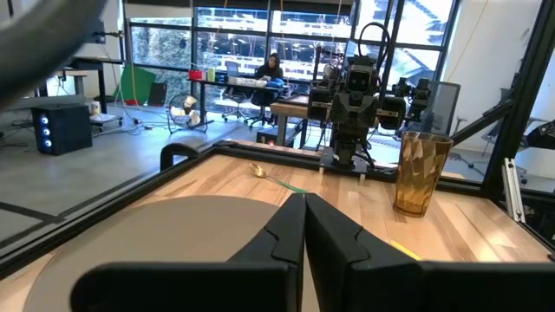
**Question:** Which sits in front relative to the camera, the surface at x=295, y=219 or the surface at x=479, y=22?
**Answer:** the surface at x=295, y=219

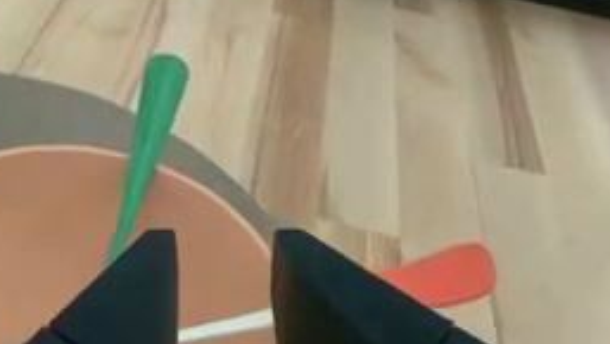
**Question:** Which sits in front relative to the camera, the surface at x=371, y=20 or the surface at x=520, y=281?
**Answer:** the surface at x=520, y=281

